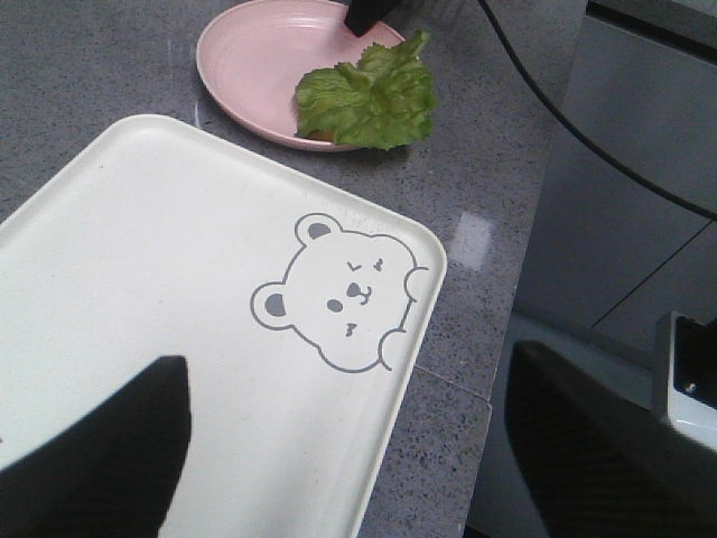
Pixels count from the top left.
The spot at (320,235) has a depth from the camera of 38.8 cm.
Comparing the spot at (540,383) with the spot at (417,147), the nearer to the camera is the spot at (540,383).
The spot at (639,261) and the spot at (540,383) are 113.0 cm apart.
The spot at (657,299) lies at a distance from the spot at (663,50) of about 55.3 cm.
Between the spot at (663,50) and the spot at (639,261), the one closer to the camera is the spot at (663,50).
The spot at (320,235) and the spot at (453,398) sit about 13.9 cm from each other.
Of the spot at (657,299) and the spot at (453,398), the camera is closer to the spot at (453,398).
